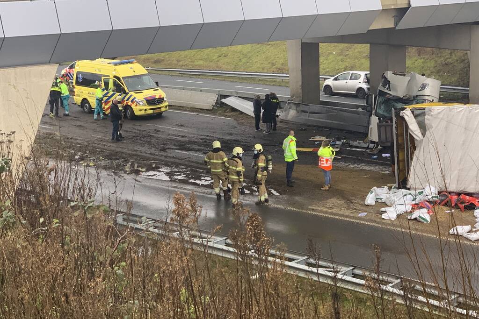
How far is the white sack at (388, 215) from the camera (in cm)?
1374.2
